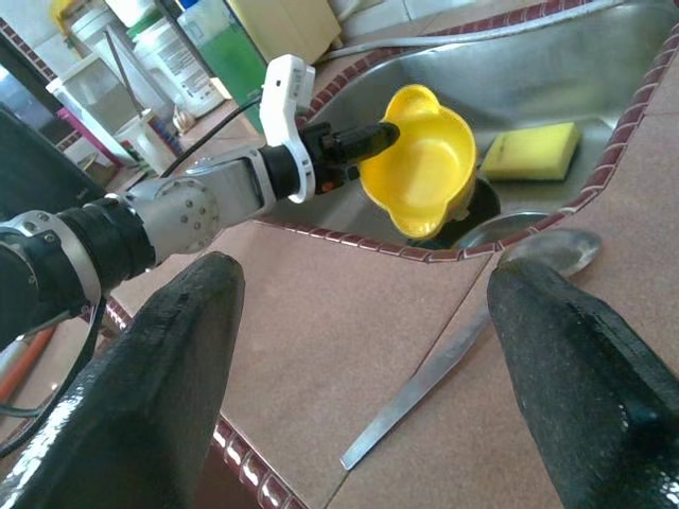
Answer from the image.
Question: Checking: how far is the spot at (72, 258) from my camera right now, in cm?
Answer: 24.3 cm

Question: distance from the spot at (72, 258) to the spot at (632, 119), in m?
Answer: 0.343 m

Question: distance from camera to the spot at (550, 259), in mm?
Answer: 212 mm

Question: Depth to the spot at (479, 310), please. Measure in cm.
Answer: 21.7 cm

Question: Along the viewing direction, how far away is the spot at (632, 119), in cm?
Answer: 25.7 cm

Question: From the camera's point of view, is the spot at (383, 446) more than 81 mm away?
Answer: Yes

